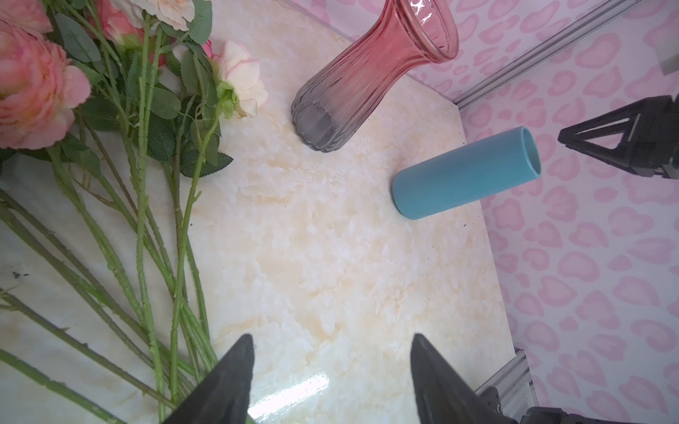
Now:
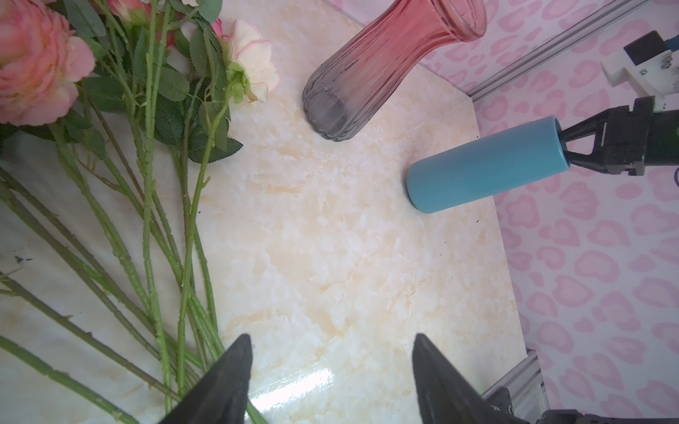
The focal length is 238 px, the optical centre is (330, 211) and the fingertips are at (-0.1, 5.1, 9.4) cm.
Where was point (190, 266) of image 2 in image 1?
[183, 277]
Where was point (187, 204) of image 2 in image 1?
[179, 217]
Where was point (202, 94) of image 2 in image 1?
[193, 113]
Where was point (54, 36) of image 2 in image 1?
[53, 67]
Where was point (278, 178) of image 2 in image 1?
[268, 190]
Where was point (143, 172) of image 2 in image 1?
[136, 189]
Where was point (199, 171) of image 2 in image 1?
[190, 185]
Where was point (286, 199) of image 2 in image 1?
[276, 209]
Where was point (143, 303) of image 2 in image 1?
[137, 314]
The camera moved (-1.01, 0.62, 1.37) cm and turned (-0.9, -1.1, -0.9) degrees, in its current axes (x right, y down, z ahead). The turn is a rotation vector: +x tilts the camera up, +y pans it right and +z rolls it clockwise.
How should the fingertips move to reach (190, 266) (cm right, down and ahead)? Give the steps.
Match in image 1: (183, 277)
Lens distortion: small
Corrected for the turn = (183, 277) rotated by (0.9, 1.1, 0.9) degrees = (189, 270)
Parallax in y = 270 − 266 = 4 px, too small to triangulate
Depth by eye ≈ 21.0 cm
Right of the camera ≈ -12.4 cm
Down from the camera ≈ 4.6 cm
Offset = (right, down, depth) − fingertips = (-12.4, 4.6, 21.0) − (-0.1, 5.1, 9.4) = (-12.3, -0.5, 11.6) cm
Is that point where the fingertips would close? no
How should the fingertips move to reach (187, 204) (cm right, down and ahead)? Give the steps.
Match in image 1: (179, 217)
Lens distortion: small
Corrected for the turn = (179, 217) rotated by (0.9, 1.1, 0.9) degrees = (185, 211)
Parallax in y = 211 − 204 = 7 px, too small to triangulate
Depth by eye ≈ 23.7 cm
Right of the camera = (x − centre x) × depth ÷ focal length = (187 − 330) × 23.7 ÷ 238 = -14.2 cm
Down from the camera = (y − centre y) × depth ÷ focal length = (204 − 211) × 23.7 ÷ 238 = -0.7 cm
Offset = (right, down, depth) − fingertips = (-14.2, -0.7, 23.7) − (-0.1, 5.1, 9.4) = (-14.1, -5.8, 14.3) cm
Is that point where the fingertips would close? no
